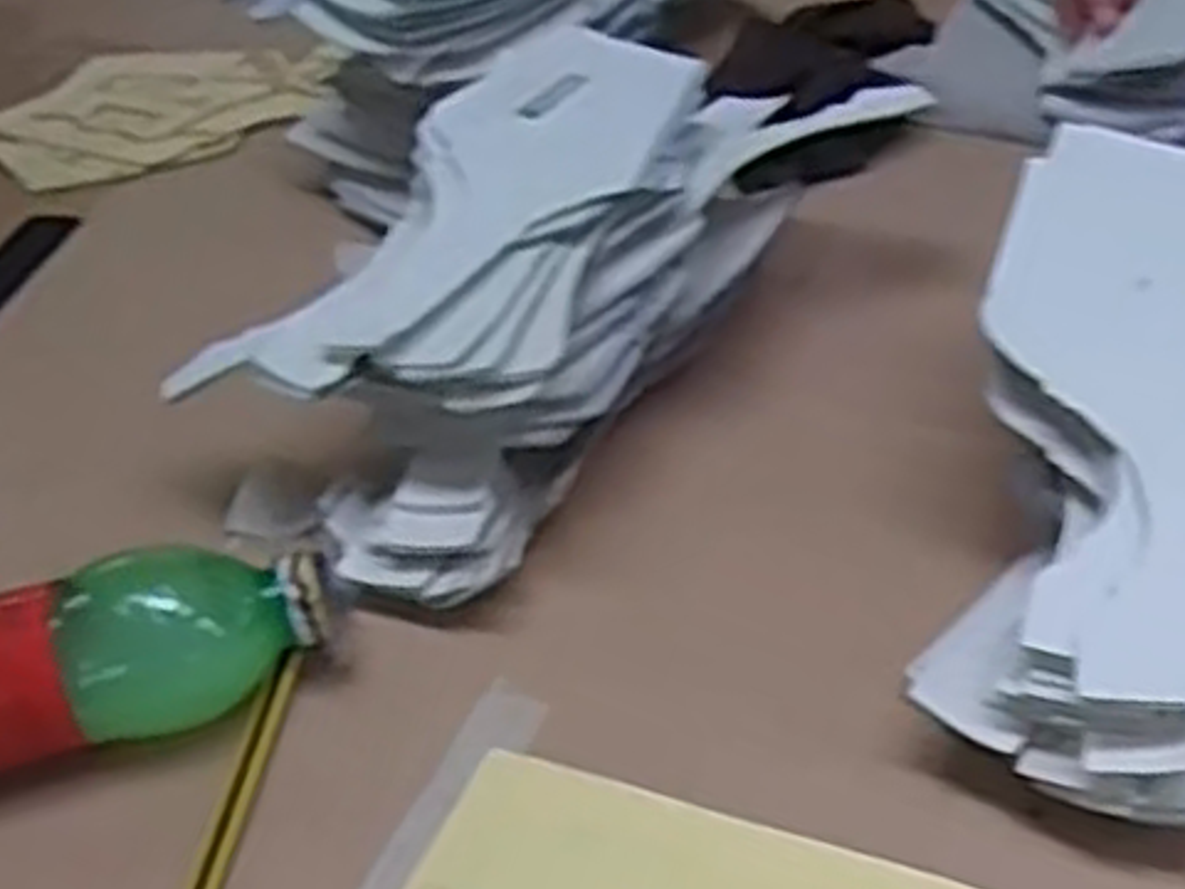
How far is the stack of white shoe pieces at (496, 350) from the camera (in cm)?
58.8
